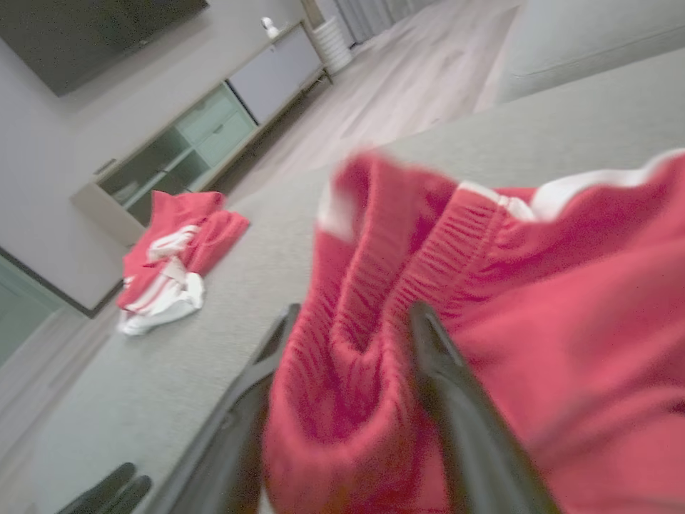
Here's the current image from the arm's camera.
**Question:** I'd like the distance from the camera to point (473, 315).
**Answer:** 0.11 m

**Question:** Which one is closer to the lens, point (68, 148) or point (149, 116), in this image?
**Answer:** point (68, 148)

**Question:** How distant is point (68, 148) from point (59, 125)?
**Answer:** 0.12 m

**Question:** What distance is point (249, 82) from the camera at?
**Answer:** 2.30 m

